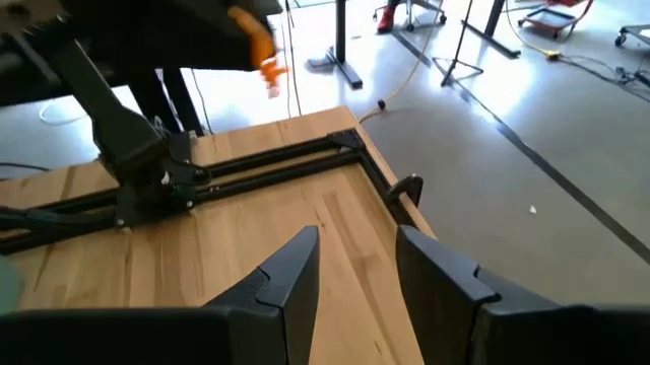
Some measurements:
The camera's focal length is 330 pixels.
Query: How far is the point at (x=553, y=151) from where the picture was taken, in centimetres? Round it. Say it as you would aloud.
Result: One hundred ninety centimetres.
Query: Depth to the point at (x=24, y=302), please. Measure in centimetres. Round it. Say it as you would aloud.
Result: Forty-five centimetres.
Query: Could you check which is nearer to the camera, the point at (x=233, y=170) or the point at (x=435, y=32)?
Result: The point at (x=233, y=170).
